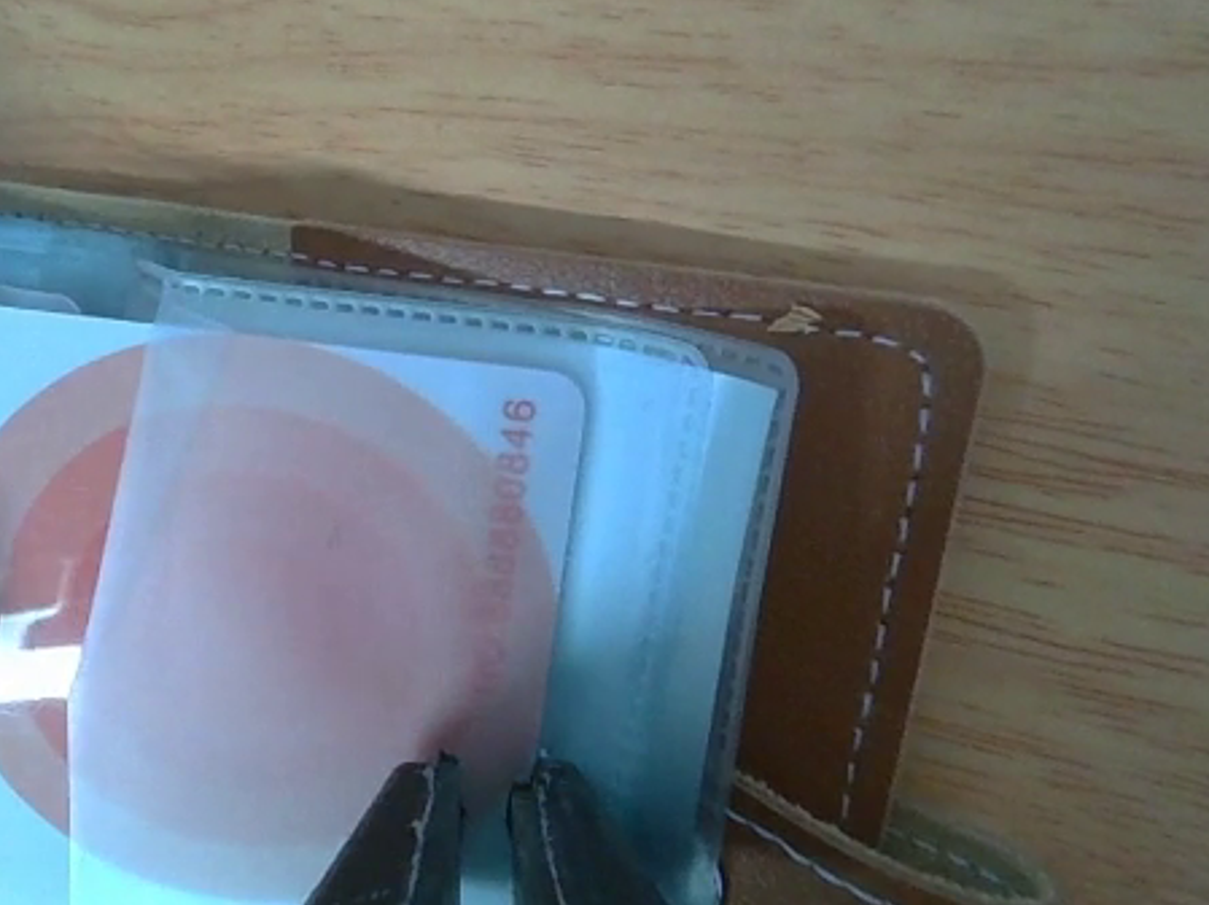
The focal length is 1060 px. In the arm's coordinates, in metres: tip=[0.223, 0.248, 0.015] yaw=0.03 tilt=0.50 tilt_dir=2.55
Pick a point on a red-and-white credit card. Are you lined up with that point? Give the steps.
Red-and-white credit card: at (246, 615)
Where the gripper would land: (486, 820)
Gap right in the picture ≈ -0.018 m
Gap up in the picture ≈ 0.020 m
Picture right, in the arm's axes = (cos(yaw), sin(yaw)) = (cos(0.03), sin(0.03)) = (1.000, 0.030)
Picture up, in the arm's axes = (-sin(yaw), cos(yaw)) = (-0.030, 1.000)
Move = gap right * picture right + gap up * picture up = -0.018 * (1.000, 0.030) + 0.020 * (-0.030, 1.000) = (-0.019, 0.019) m
Target = tip + move = (0.223, 0.248) + (-0.019, 0.019) = (0.204, 0.267) m
Distance to move = sqrt((-0.019)^2 + 0.019^2) = 0.027 m
Lined up (within 0.02 m)? 0.027 >= 0.02, so no
